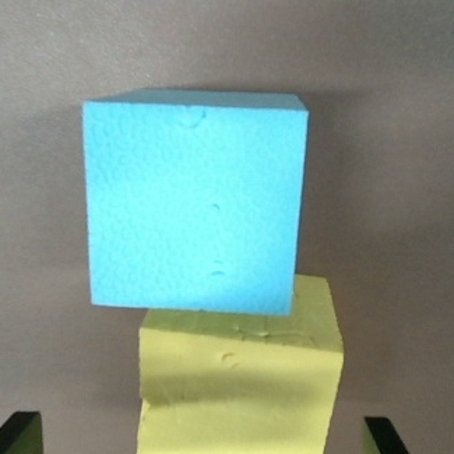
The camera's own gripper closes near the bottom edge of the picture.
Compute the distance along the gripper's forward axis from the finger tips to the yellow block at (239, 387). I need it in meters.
0.007 m.
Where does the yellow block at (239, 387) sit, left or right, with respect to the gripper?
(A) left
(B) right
(B) right
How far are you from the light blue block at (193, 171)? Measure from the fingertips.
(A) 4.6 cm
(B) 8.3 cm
(B) 8.3 cm
